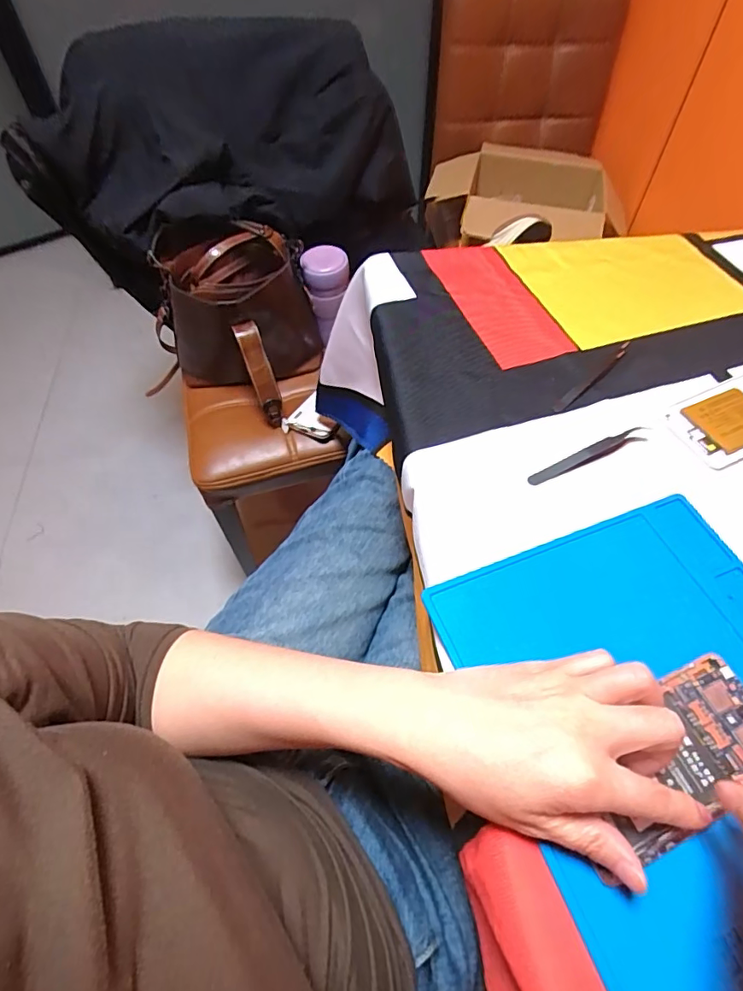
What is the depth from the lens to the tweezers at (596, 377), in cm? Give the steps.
Opposite edges: (554, 412), (630, 345)
Actual size across the view: about 9.6 cm
Size in pixels = sqrt((630 - 554)^2 + (412 - 345)^2) = 101 px
Focal length: about 500 px
Distance = focal length * actual size / size in pixels = 500 * 9.6 / 101 = 47.5 cm
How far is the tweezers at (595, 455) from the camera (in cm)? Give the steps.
Opposite edges: (527, 480), (649, 427)
Actual size across the view: about 11.0 cm
Size in pixels = sqrt((649 - 527)^2 + (480 - 427)^2) = 133 px
Distance = focal length * actual size / size in pixels = 500 * 11.0 / 133 = 41.4 cm
